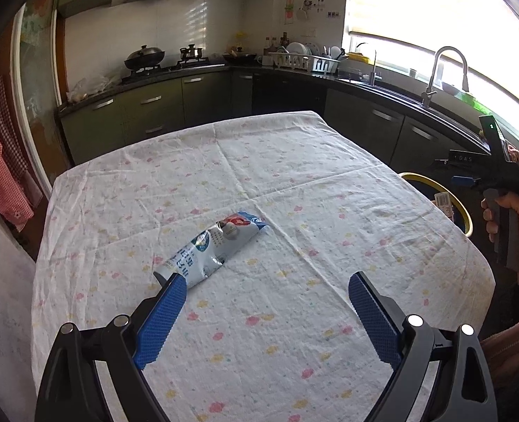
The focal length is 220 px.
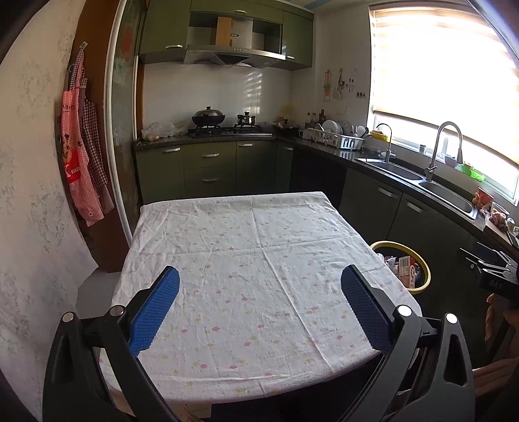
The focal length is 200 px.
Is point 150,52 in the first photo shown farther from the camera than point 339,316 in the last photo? yes
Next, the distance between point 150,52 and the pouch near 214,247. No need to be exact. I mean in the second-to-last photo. approximately 1.62 m
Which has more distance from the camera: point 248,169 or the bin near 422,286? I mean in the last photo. point 248,169
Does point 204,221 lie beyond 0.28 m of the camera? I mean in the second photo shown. yes
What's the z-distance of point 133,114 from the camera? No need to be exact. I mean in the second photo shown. approximately 1.31 m
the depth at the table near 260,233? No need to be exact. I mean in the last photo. approximately 0.50 m
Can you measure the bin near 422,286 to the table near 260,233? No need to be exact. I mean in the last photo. approximately 0.47 m
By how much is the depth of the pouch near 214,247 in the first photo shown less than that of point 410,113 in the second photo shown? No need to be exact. 0.85 m
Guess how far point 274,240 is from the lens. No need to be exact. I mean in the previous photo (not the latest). approximately 0.22 m
